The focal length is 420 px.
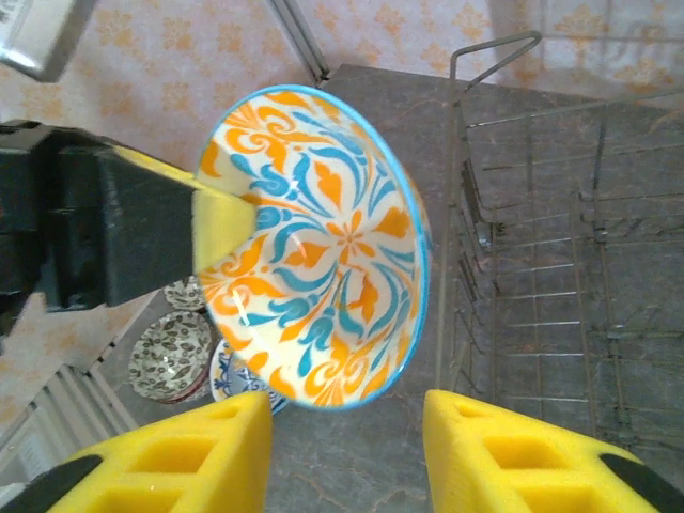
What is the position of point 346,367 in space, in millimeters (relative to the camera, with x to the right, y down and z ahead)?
(0, 47, 170)

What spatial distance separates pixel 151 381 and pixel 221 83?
0.51 meters

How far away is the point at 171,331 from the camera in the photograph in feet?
1.79

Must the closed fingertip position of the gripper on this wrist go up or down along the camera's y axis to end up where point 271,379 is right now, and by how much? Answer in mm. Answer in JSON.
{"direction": "down", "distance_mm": 19}

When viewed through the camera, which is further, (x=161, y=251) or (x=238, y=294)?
(x=238, y=294)

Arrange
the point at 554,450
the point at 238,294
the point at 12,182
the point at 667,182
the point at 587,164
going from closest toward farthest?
the point at 554,450 < the point at 12,182 < the point at 238,294 < the point at 667,182 < the point at 587,164

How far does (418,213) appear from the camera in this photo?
5.14 inches

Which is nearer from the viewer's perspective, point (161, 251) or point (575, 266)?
point (161, 251)

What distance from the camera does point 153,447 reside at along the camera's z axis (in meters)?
0.07

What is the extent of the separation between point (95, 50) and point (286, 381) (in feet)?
2.02

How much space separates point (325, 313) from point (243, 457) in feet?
0.41

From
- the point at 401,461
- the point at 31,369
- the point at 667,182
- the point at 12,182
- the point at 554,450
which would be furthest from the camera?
the point at 31,369

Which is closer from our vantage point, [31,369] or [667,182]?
[667,182]

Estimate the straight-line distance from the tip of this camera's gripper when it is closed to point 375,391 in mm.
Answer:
52

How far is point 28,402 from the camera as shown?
694mm

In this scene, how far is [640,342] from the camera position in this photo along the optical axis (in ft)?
1.29

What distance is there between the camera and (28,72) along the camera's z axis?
131mm

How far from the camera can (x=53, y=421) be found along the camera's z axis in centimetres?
65.2

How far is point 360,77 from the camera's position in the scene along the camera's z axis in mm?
771

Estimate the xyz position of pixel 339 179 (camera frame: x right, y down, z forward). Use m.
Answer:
(-0.003, -0.032, 0.182)

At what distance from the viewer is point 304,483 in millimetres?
454

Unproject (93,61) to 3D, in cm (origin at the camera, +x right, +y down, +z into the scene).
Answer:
(-35.5, -26.9, 58.1)

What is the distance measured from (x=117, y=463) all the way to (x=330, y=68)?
0.89m

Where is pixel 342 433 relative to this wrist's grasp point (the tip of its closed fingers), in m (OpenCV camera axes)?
(-0.005, 0.166, 0.371)

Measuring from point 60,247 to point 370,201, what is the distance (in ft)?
0.39

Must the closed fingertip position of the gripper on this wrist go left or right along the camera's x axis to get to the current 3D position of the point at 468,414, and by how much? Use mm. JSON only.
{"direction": "right", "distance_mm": 23}

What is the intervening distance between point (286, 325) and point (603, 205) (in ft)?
1.42
